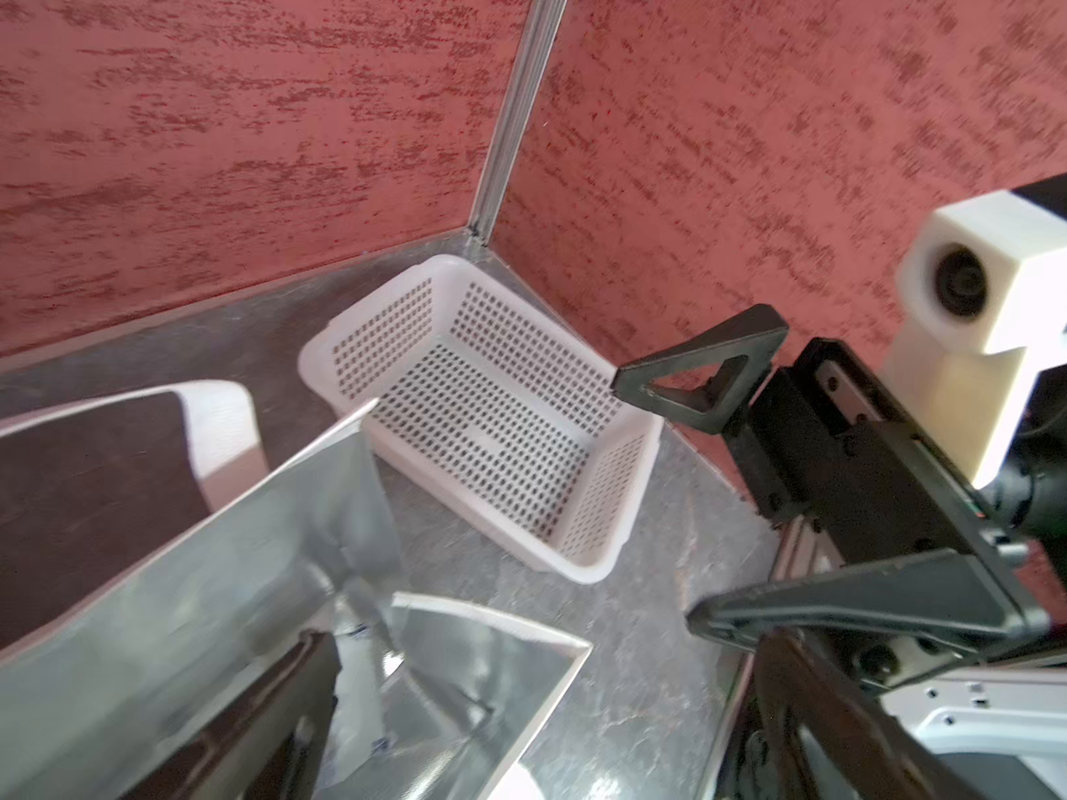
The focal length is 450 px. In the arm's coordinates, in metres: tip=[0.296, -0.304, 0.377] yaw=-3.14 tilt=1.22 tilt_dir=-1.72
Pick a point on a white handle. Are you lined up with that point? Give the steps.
White handle: pixel (234, 445)
Where the gripper would land if lowered straight down: (371, 769)
Offset right in the picture ≈ -0.099 m
Offset up in the picture ≈ 0.078 m
Picture right, in the arm's axes = (cos(yaw), sin(yaw)) = (cos(-3.14), sin(-3.14)) = (-1.000, -0.002)
Picture up, in the arm's axes = (-sin(yaw), cos(yaw)) = (0.002, -1.000)
Move = offset right × picture right + offset up × picture up = -0.099 × (-1.000, -0.002) + 0.078 × (0.002, -1.000) = (0.099, -0.078) m
Target = tip + move = (0.296, -0.304) + (0.099, -0.078) = (0.395, -0.382) m
Length of the move = √(0.099² + (-0.078)²) = 0.126 m
Lined up (within 0.02 m)? 0.126 ≥ 0.02, so no
